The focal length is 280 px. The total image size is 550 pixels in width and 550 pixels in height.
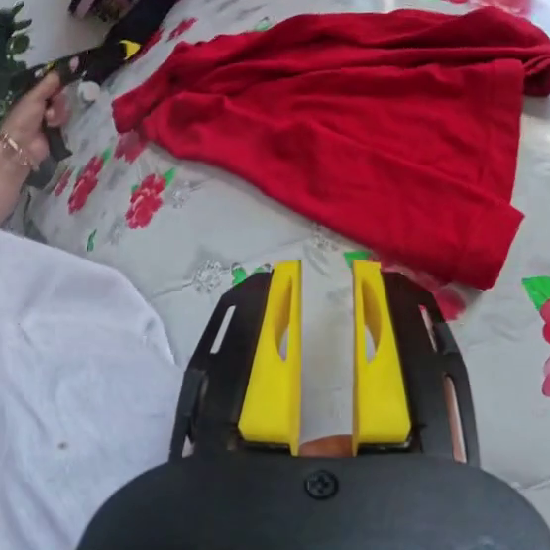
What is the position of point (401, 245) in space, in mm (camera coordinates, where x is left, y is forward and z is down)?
(-91, 184, -21)

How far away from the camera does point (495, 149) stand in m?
0.161

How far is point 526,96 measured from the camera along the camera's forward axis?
15.1 cm

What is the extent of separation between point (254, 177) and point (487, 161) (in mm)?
210

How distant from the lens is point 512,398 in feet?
0.430

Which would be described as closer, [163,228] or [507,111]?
[507,111]

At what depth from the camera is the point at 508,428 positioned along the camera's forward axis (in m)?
0.127

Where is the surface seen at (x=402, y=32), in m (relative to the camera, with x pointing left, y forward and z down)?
(-0.131, 0.210, -0.265)

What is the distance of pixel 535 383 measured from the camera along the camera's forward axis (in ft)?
0.410

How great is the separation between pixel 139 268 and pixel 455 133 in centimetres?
36.0

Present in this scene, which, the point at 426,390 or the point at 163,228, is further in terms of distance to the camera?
the point at 163,228

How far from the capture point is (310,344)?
206 mm

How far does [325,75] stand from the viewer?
0.238m

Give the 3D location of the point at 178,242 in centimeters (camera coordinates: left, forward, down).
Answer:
(10.7, 29.9, -3.6)

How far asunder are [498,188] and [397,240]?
0.092m

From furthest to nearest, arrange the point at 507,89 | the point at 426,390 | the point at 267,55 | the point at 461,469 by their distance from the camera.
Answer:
the point at 267,55, the point at 507,89, the point at 426,390, the point at 461,469

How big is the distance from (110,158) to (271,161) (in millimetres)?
388

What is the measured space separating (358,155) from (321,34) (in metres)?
0.194

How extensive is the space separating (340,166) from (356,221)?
0.053 meters

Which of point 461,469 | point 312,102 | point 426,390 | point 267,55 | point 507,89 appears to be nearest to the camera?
point 461,469

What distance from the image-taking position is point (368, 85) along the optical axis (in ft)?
0.721

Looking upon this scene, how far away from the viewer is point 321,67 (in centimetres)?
25.1

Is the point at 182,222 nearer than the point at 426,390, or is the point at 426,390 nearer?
the point at 426,390
